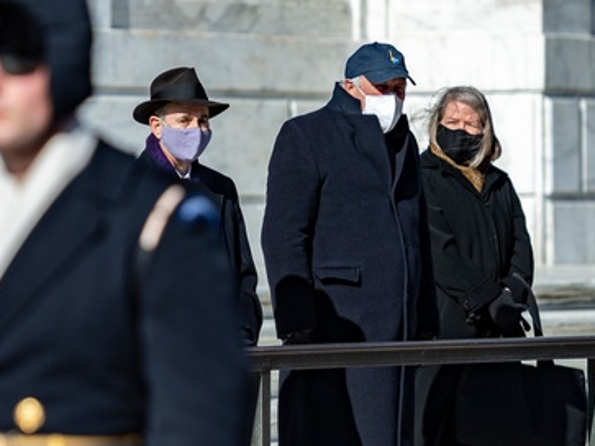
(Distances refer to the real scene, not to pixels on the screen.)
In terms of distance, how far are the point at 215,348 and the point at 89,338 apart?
0.81 ft

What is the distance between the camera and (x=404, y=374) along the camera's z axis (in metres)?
21.0

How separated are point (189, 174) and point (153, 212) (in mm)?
10823

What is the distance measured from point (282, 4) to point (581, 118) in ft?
6.29

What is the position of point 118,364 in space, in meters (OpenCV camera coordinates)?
(-0.27, 0.22, 9.61)

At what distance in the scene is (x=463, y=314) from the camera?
22.8 metres

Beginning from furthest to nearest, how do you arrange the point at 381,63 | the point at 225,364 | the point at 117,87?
the point at 117,87 > the point at 381,63 > the point at 225,364

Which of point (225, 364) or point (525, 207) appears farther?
point (525, 207)

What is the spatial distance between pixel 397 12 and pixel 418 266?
15.0m

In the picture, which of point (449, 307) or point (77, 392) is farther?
point (449, 307)

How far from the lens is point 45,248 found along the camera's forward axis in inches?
381

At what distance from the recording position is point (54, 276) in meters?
9.62

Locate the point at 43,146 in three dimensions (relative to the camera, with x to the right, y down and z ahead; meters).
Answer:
(-0.39, -0.12, 9.75)

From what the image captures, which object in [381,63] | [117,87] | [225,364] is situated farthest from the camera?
[117,87]

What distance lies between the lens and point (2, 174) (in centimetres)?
985

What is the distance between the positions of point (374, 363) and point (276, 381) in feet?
26.3

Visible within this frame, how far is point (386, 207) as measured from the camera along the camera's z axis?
21.0m

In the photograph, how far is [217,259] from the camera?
9.63 m

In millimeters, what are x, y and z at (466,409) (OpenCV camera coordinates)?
(594, 655, 22135)

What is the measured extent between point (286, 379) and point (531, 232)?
14819mm

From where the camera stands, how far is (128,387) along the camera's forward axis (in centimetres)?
963

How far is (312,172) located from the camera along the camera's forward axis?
2098 cm
